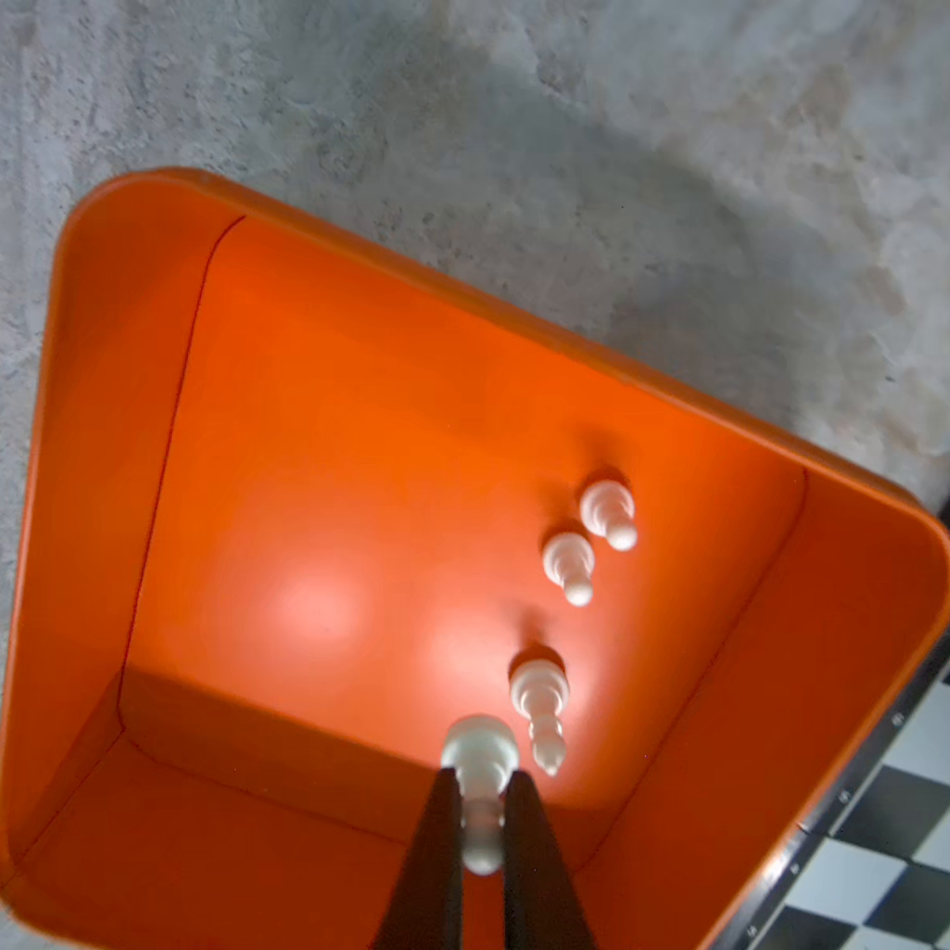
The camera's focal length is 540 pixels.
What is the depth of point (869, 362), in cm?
15.3
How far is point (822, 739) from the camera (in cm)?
12.7
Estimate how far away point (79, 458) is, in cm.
11.6
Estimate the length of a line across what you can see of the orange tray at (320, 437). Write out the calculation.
True size ≈ 18.9 cm
Edge pixels: (21, 544), (928, 647)
Apparent size = sqrt((928 - 21)^2 + (647 - 544)^2) = 913 px
